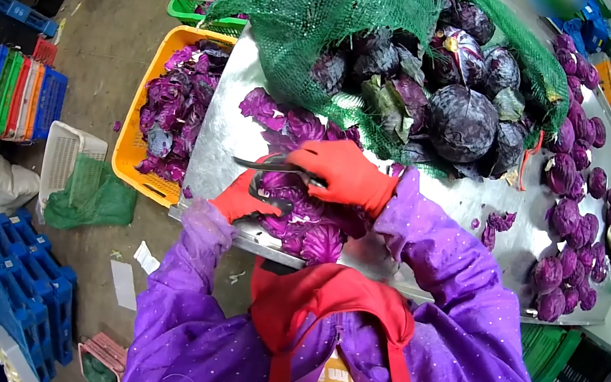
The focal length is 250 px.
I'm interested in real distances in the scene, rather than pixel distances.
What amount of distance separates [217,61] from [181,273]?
2.235ft

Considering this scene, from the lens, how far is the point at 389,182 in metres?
0.33

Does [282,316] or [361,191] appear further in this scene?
[361,191]

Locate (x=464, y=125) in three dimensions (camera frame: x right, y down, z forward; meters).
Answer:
(0.274, -0.109, 0.358)

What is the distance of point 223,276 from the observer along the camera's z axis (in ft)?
4.12

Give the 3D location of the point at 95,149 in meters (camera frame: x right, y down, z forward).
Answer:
(-1.160, -0.225, 1.030)

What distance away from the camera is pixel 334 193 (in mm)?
309

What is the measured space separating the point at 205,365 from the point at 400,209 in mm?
275

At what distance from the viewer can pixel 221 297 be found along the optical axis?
127.7cm

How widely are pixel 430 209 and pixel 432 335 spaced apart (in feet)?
0.52

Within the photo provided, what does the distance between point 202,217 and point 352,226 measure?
0.25 m

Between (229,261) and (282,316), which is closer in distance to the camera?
(282,316)

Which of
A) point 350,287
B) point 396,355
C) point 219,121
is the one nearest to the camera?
point 396,355

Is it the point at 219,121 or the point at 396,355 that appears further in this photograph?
the point at 219,121

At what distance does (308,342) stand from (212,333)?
10.8 centimetres

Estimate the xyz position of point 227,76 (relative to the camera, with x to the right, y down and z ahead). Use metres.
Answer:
(-0.162, -0.245, 0.480)

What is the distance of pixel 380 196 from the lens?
31.9 centimetres

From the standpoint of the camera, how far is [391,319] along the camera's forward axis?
280 millimetres

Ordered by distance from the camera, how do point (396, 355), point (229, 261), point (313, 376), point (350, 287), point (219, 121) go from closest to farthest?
point (313, 376)
point (396, 355)
point (350, 287)
point (219, 121)
point (229, 261)

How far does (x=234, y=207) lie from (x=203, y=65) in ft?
2.00

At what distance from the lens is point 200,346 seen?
0.21 m

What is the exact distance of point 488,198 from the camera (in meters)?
0.51

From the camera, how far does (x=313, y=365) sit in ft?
0.64
